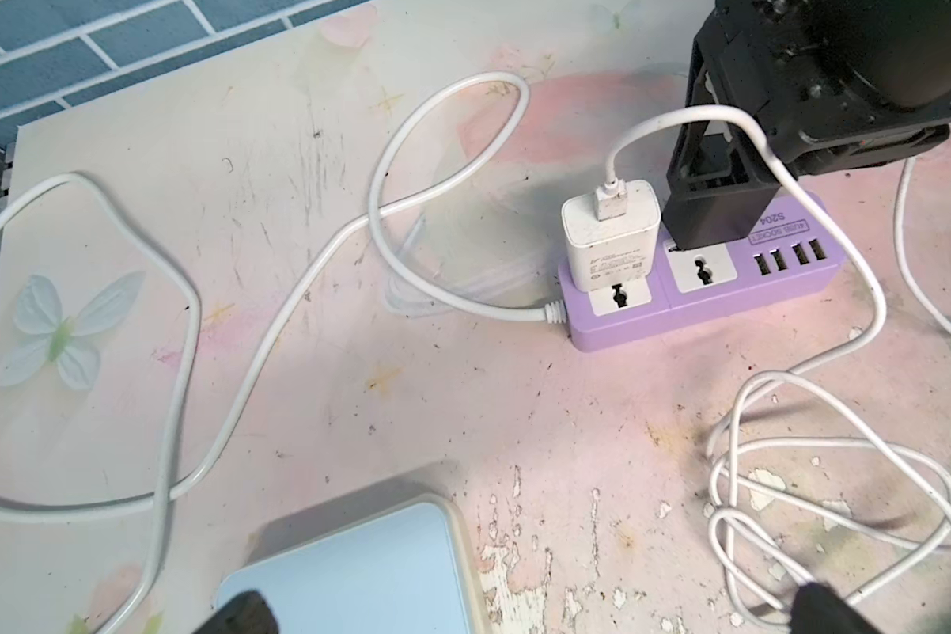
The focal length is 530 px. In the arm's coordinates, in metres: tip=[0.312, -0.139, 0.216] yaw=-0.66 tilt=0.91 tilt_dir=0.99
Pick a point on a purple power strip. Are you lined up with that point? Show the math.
Purple power strip: pixel (781, 276)
Spot straight below the gripper: (573, 570)
Offset right in the picture ≈ 0.119 m
Offset up in the picture ≈ 0.133 m
Picture right, in the arm's axes = (cos(yaw), sin(yaw)) = (cos(-0.66), sin(-0.66)) = (0.790, -0.613)
Picture up, in the arm's axes = (-sin(yaw), cos(yaw)) = (0.613, 0.790)
Move = offset right * picture right + offset up * picture up = 0.119 * (0.790, -0.613) + 0.133 * (0.613, 0.790) = (0.176, 0.032) m
Target = tip + move = (0.312, -0.139) + (0.176, 0.032) = (0.488, -0.107) m
Length of the move = sqrt(0.176^2 + 0.032^2) = 0.179 m
Lined up (within 0.02 m)? 0.179 >= 0.02, so no
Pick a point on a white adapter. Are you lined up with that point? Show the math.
White adapter: pixel (612, 244)
Spot straight below the gripper: (573, 570)
Offset right in the picture ≈ 0.027 m
Offset up in the picture ≈ 0.127 m
Picture right, in the arm's axes = (cos(yaw), sin(yaw)) = (cos(-0.66), sin(-0.66)) = (0.790, -0.613)
Picture up, in the arm's axes = (-sin(yaw), cos(yaw)) = (0.613, 0.790)
Move = offset right * picture right + offset up * picture up = 0.027 * (0.790, -0.613) + 0.127 * (0.613, 0.790) = (0.099, 0.084) m
Target = tip + move = (0.312, -0.139) + (0.099, 0.084) = (0.411, -0.055) m
Length of the move = sqrt(0.099^2 + 0.084^2) = 0.130 m
Lined up (within 0.02 m)? 0.130 >= 0.02, so no
